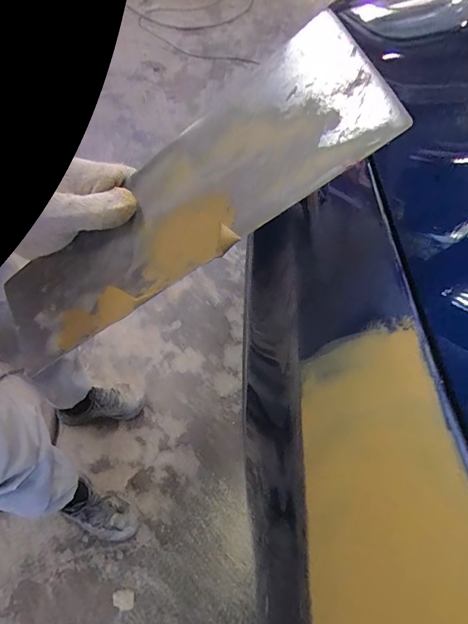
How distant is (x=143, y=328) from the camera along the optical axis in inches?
50.98

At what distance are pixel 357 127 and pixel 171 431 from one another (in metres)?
1.071

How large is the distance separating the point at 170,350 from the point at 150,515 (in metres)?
0.503

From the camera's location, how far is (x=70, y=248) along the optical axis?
301 millimetres

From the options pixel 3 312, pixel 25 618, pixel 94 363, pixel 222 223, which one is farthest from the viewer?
pixel 94 363

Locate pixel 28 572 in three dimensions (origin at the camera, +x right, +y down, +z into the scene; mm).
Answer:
(-546, 692, 949)

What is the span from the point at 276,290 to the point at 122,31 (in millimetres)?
2512

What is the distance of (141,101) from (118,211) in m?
2.042

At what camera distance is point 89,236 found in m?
0.292

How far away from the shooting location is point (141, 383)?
3.949 ft

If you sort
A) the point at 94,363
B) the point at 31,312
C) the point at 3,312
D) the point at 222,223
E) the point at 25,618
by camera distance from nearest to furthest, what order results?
1. the point at 222,223
2. the point at 31,312
3. the point at 3,312
4. the point at 25,618
5. the point at 94,363

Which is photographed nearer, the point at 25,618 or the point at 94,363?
the point at 25,618

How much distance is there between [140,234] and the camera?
27.4cm

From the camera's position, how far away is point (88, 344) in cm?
125.3

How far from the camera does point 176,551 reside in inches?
38.19

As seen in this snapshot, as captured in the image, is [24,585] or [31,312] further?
[24,585]

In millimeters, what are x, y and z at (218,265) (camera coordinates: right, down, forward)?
(-62, -185, 1452)

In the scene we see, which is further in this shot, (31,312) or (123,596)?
(123,596)

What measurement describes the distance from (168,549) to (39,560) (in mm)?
346

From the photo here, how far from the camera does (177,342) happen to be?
1.268 metres

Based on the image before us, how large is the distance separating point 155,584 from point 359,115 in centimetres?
112.9

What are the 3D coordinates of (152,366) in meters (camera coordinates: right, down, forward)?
(-0.278, 0.187, 1.233)

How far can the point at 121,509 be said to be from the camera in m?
0.988
